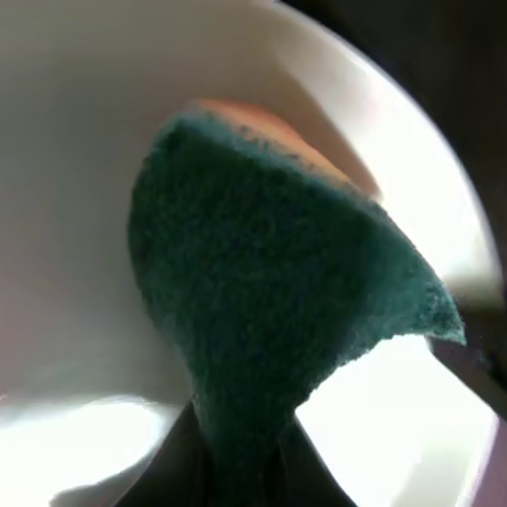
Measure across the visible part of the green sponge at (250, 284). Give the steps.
Real size ≈ 4.9 cm
Edge pixels: (151, 153), (322, 379)
Size in the image = √((322 − 151)² + (379 − 153)²) = 283 px
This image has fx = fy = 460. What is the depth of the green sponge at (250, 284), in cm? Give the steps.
Depth = focal length × real size / size in the image = 460 × 4.9 / 283 = 8.0 cm
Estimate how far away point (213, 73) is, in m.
0.087
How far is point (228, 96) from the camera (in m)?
0.089
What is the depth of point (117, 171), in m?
0.089
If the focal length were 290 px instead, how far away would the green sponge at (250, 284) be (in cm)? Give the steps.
Depth = focal length × real size / size in the image = 290 × 4.9 / 283 = 5.0 cm
